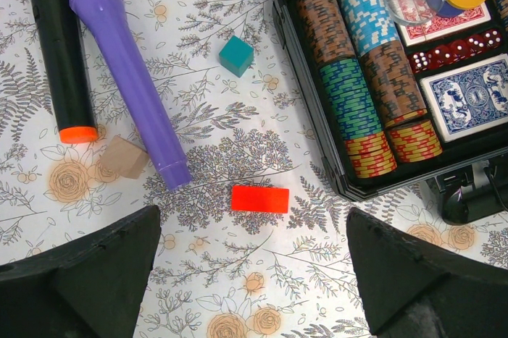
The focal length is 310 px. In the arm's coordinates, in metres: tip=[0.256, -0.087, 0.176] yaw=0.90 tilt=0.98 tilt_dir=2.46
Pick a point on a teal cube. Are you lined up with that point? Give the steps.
Teal cube: pixel (237, 51)
Going straight down, the gripper lands at: (249, 209)
Offset right in the image ≈ -0.013 m
Offset up in the image ≈ 0.153 m
Image right, in the arm's axes = (cos(yaw), sin(yaw)) = (cos(0.90), sin(0.90)) = (0.622, 0.783)
Image up, in the arm's axes = (-sin(yaw), cos(yaw)) = (-0.783, 0.622)
Move = offset right × image right + offset up × image up = -0.013 × (0.622, 0.783) + 0.153 × (-0.783, 0.622) = (-0.128, 0.085) m
Target = tip + move = (0.256, -0.087) + (-0.128, 0.085) = (0.128, -0.002) m
Length of the move = √((-0.128)² + 0.085²) = 0.154 m
Lined up (within 0.02 m)? 0.154 ≥ 0.02, so no
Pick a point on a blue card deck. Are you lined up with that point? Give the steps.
Blue card deck: pixel (474, 95)
Going straight down, the gripper lands at: (249, 209)
Offset right in the image ≈ 0.217 m
Offset up in the image ≈ 0.111 m
Image right, in the arm's axes = (cos(yaw), sin(yaw)) = (cos(0.90), sin(0.90)) = (0.622, 0.783)
Image up, in the arm's axes = (-sin(yaw), cos(yaw)) = (-0.783, 0.622)
Move = offset right × image right + offset up × image up = 0.217 × (0.622, 0.783) + 0.111 × (-0.783, 0.622) = (0.048, 0.239) m
Target = tip + move = (0.256, -0.087) + (0.048, 0.239) = (0.304, 0.152) m
Length of the move = √(0.048² + 0.239²) = 0.244 m
Lined up (within 0.02 m)? 0.244 ≥ 0.02, so no
